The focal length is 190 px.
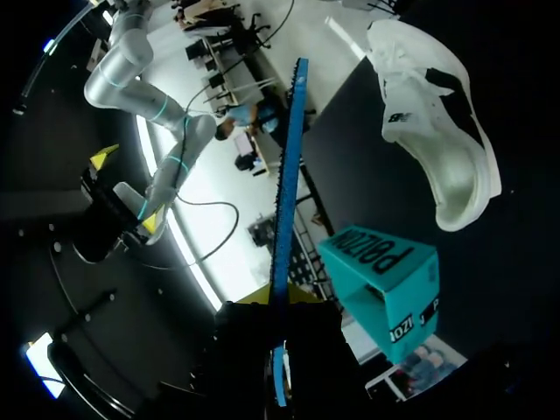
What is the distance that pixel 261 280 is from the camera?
10.786 ft

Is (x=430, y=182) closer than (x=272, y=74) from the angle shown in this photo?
Yes

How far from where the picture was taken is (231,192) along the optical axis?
3.09 meters

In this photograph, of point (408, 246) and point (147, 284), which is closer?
point (408, 246)

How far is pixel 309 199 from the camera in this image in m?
3.26

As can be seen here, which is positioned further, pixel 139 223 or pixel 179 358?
pixel 179 358

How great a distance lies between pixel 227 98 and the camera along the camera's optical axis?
273.2 cm

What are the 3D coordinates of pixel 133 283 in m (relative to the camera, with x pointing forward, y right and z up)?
(1.991, -2.227, -1.045)

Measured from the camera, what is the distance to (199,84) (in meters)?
2.81

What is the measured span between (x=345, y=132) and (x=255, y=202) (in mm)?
2774

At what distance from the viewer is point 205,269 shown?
3.15 meters

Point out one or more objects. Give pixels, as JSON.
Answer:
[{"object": "insole", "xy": [285, 193]}, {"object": "shoe", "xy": [432, 132]}]

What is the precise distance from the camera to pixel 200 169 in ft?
9.81

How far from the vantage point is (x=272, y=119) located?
1902 millimetres

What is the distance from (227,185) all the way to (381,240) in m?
2.95

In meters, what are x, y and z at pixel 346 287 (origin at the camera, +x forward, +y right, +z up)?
(0.671, 0.263, -0.292)

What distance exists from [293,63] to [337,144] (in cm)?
202.7

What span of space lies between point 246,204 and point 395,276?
2973mm
